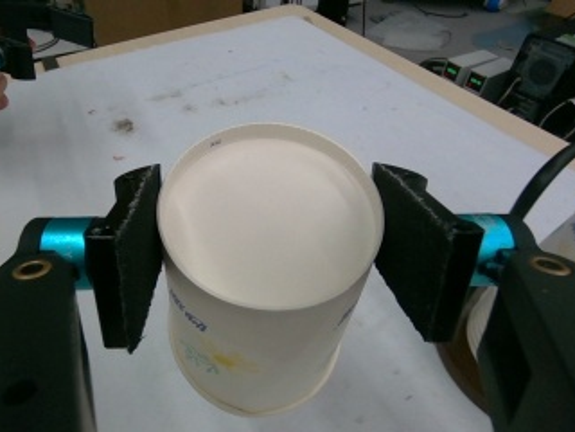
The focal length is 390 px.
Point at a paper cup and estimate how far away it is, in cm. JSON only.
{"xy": [270, 213], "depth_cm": 8.9}
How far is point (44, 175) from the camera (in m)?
0.365
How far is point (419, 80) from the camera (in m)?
0.505
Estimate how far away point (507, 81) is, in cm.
143.5
